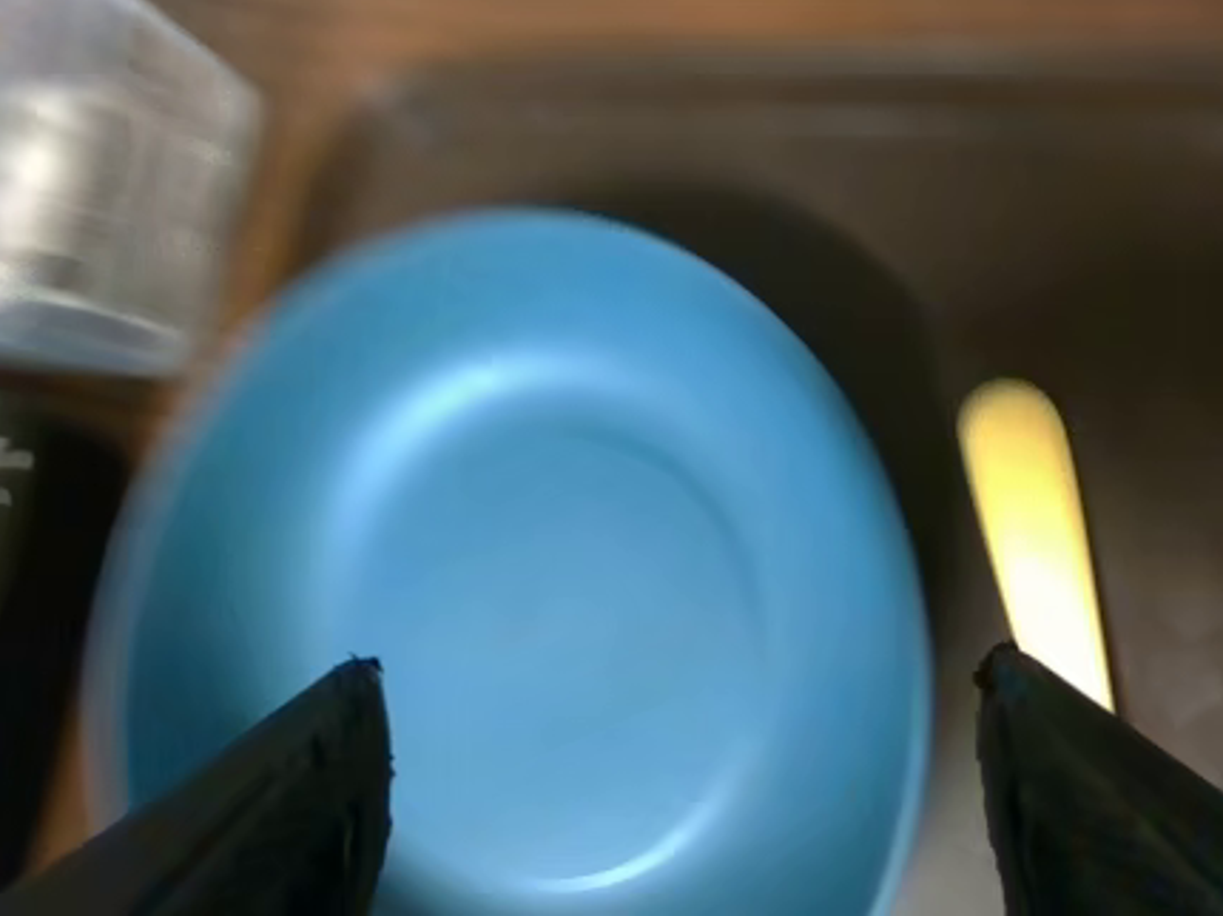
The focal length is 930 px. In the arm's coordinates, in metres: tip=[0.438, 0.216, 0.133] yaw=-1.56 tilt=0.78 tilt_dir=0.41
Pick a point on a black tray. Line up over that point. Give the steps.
Black tray: pixel (1139, 234)
Going straight down, the gripper lands at: (851, 703)
Offset right in the picture ~ 0.068 m
Offset up in the picture ~ 0.105 m
Picture right, in the arm's axes = (cos(yaw), sin(yaw)) = (cos(-1.56), sin(-1.56)) = (0.011, -1.000)
Picture up, in the arm's axes = (-sin(yaw), cos(yaw)) = (1.000, 0.011)
Move = offset right * picture right + offset up * picture up = 0.068 * (0.011, -1.000) + 0.105 * (1.000, 0.011) = (0.106, -0.067) m
Target = tip + move = (0.438, 0.216) + (0.106, -0.067) = (0.544, 0.149) m
Length of the move = sqrt(0.106**2 + (-0.067)**2) = 0.125 m
Lined up to begin with (within 0.02 m)? 0.125 >= 0.02, so no
